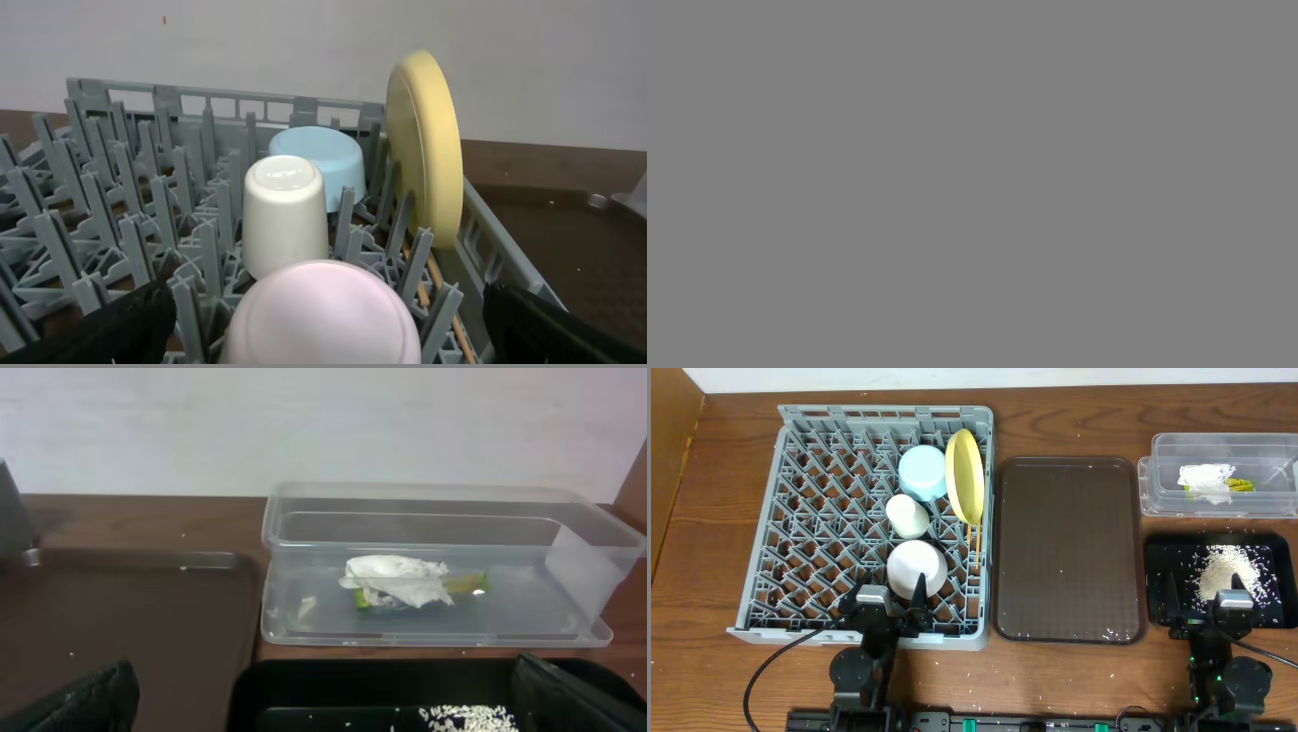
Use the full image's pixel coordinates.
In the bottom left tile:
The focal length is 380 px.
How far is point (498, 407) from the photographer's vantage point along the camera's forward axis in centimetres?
55.3

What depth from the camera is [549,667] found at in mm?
85

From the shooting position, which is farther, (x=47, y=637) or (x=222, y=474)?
(x=222, y=474)

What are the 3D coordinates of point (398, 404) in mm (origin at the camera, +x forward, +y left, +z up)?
(545, -108, 209)

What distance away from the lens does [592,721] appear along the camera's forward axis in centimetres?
6.9

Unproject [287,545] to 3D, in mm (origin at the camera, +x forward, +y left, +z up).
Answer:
(294, 29, 4)

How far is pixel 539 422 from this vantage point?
1.857 ft

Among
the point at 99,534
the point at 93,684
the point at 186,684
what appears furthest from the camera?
the point at 99,534

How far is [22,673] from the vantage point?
0.951ft

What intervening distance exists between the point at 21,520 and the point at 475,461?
0.630 metres

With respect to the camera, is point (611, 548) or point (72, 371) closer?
point (611, 548)

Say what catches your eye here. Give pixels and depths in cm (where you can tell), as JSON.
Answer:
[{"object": "crumpled white-silver wrapper", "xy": [398, 580], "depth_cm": 35.5}, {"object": "clear plastic tub", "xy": [576, 547]}]

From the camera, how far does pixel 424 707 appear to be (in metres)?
0.284

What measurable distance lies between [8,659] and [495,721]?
1.268 feet

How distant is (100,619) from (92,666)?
61 millimetres

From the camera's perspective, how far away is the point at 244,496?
24.02 inches

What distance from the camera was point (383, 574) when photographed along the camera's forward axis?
381mm

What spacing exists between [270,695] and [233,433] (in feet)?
1.343
